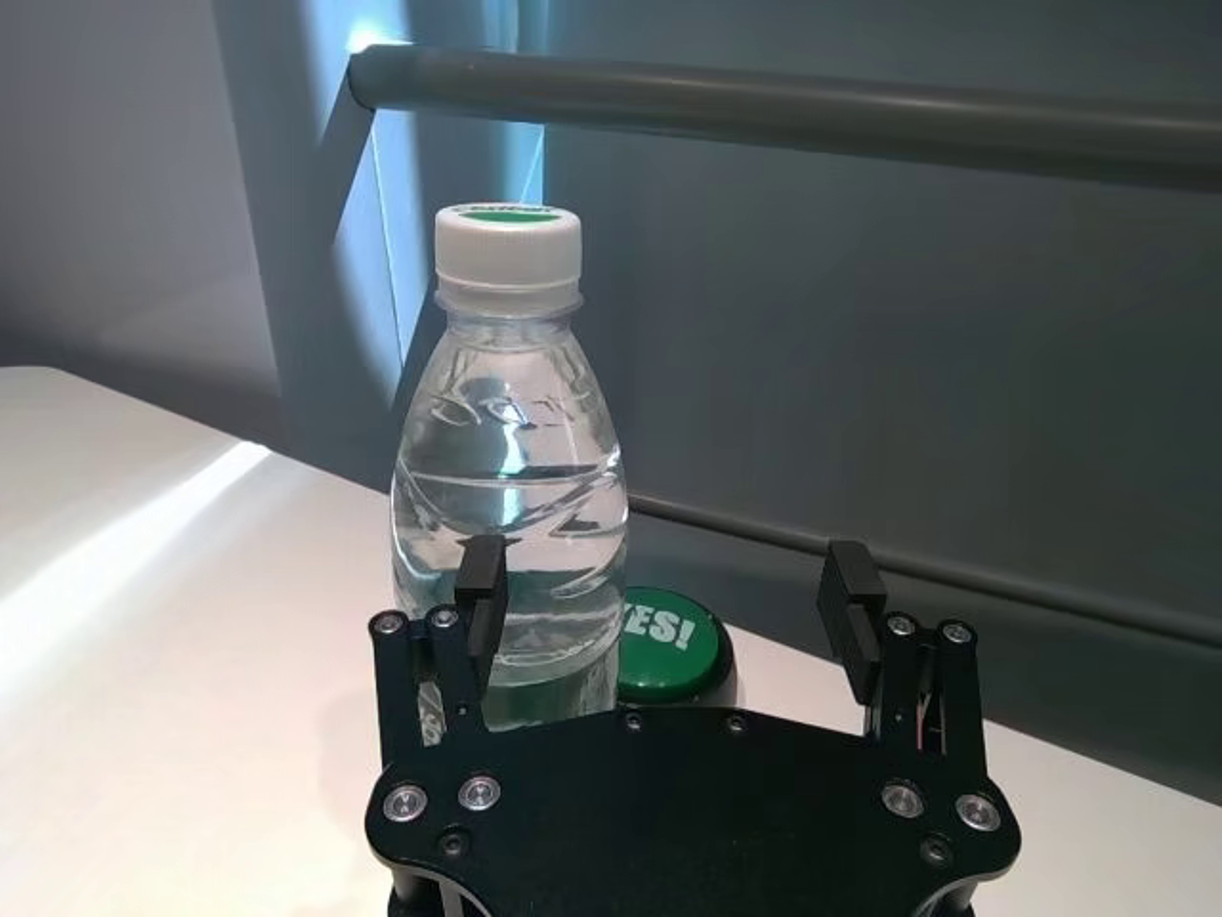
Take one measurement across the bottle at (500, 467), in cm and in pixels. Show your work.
Physical span ≈ 5.4 cm
Edge pixels: (396, 467), (621, 467)
Span in pixels = 621 − 396 = 225 px
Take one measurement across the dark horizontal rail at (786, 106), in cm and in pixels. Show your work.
Physical span ≈ 4.2 cm
Edge pixels: (784, 145), (789, 77)
Span in pixels = √((789 − 784)² + (145 − 77)²) = 68 px
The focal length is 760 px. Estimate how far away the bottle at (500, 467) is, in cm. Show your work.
Depth = focal length × physical span ÷ span in pixels = 760 × 5.4 ÷ 225 = 18.2 cm
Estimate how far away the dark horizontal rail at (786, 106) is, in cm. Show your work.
Depth = focal length × physical span ÷ span in pixels = 760 × 4.2 ÷ 68 = 46.9 cm
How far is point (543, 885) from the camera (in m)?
0.090
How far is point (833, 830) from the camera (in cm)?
9.9
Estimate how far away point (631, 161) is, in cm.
80.1
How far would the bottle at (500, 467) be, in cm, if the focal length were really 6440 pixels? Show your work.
Depth = focal length × physical span ÷ span in pixels = 6440 × 5.4 ÷ 225 = 154.6 cm
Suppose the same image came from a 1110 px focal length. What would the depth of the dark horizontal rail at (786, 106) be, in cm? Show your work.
Depth = focal length × physical span ÷ span in pixels = 1110 × 4.2 ÷ 68 = 68.6 cm
